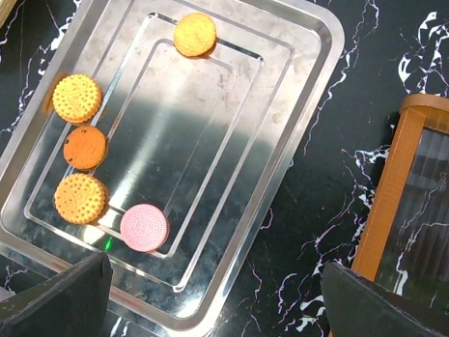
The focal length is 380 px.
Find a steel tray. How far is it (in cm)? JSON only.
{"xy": [303, 101], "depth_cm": 36.5}
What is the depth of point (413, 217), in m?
0.347
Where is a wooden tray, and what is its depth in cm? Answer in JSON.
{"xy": [382, 207], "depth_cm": 33.2}
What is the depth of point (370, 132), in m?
0.361
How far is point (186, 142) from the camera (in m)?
0.370
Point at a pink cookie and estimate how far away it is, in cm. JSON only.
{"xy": [143, 227], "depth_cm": 35.7}
